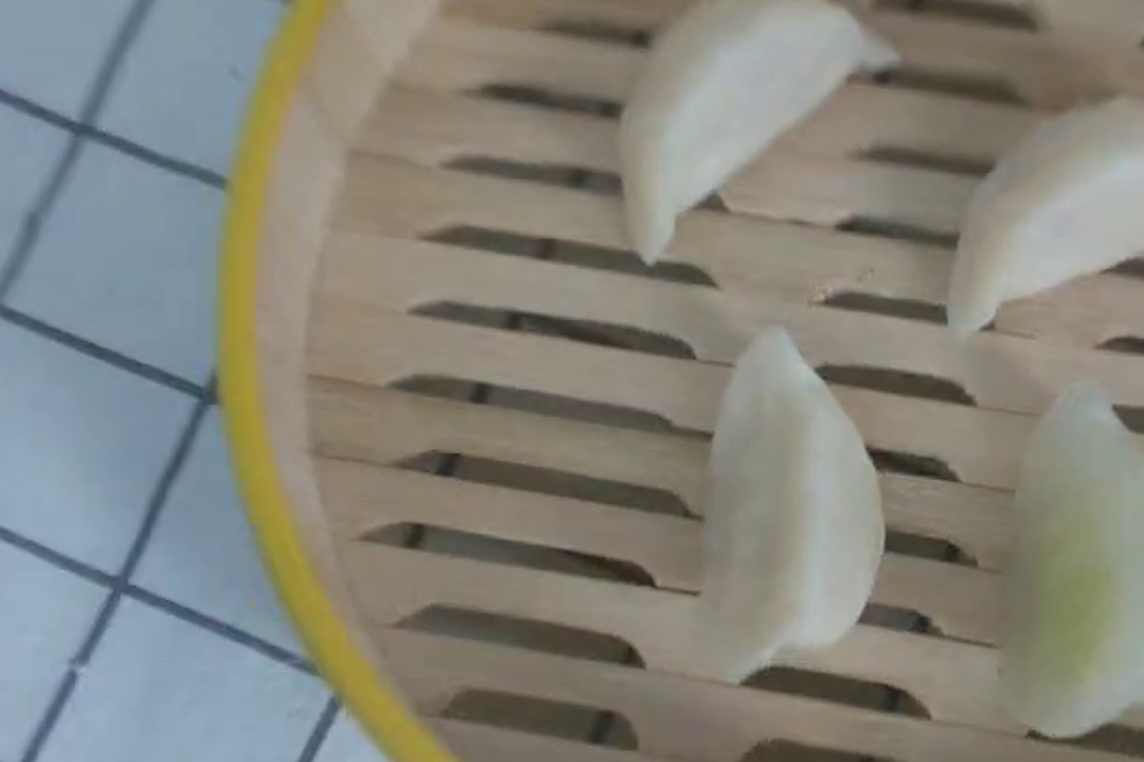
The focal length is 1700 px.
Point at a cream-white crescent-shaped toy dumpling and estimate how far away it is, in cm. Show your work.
Pixel: (761, 47)
Endpoints: (622, 176), (832, 2)
Apparent size = √((832 − 622)² + (176 − 2)²) = 273 px
Actual size ≈ 4.8 cm
Depth = focal length × actual size ÷ apparent size = 1700 × 4.8 ÷ 273 = 29.9 cm
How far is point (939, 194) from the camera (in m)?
0.311
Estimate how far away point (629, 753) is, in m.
0.285
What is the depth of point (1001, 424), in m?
0.302
